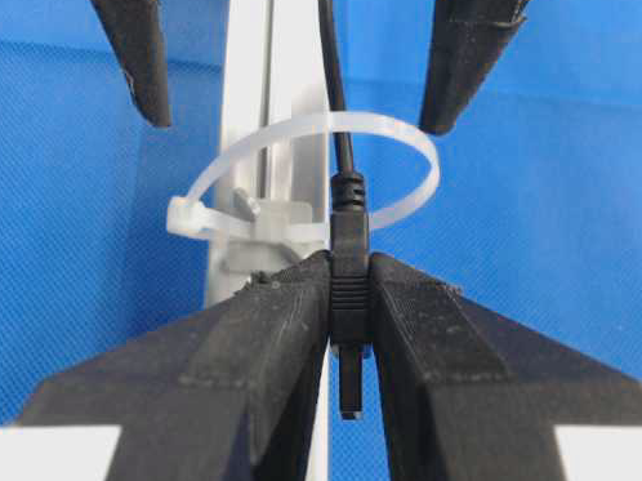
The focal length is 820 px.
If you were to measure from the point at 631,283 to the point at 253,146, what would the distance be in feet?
0.427

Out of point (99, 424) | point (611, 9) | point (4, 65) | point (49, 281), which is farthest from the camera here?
point (611, 9)

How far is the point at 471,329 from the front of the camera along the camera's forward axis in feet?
0.313

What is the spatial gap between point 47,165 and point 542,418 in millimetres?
195

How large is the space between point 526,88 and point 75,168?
14.7 cm

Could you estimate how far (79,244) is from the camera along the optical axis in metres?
0.223

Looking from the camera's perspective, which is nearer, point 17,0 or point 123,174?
point 123,174

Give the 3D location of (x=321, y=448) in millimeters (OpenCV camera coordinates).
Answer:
(0, 43, 171)

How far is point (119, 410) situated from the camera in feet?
0.234

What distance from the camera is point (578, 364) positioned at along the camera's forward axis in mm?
80

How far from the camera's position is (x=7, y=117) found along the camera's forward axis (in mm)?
241

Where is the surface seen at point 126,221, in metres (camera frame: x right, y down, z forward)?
(-0.054, -0.005, 0.229)

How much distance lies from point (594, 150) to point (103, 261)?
158 mm

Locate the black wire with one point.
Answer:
[328, 43]

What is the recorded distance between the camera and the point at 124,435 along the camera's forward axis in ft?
0.224

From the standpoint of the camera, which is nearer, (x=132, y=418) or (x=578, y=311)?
(x=132, y=418)

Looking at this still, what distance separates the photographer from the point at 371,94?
263 millimetres

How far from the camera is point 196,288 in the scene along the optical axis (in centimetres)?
22.1
